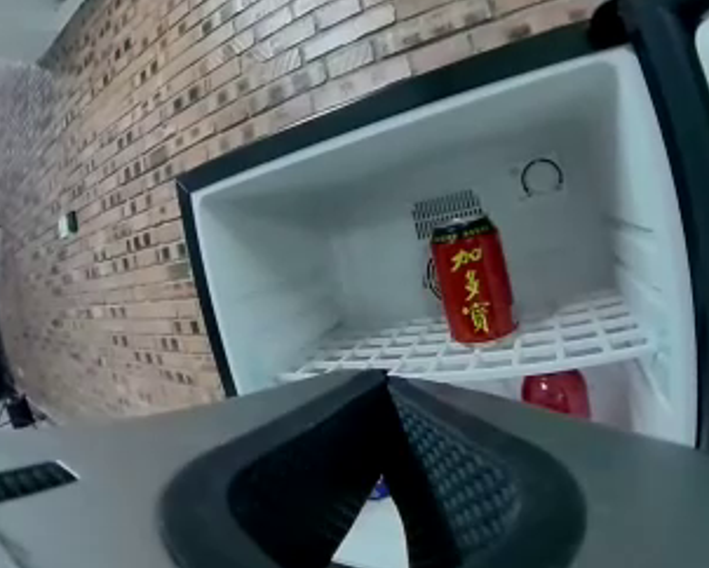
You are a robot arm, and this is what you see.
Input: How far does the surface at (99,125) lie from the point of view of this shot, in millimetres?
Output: Roughly 1140 mm.
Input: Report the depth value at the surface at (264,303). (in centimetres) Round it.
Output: Its depth is about 39 cm.
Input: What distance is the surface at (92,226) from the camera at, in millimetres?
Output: Its depth is about 1307 mm.
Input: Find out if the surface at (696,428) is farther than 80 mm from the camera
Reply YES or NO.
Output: YES
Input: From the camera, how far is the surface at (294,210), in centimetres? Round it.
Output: I'd estimate 44 cm.
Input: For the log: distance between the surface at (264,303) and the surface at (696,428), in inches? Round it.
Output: The distance is about 15 in.
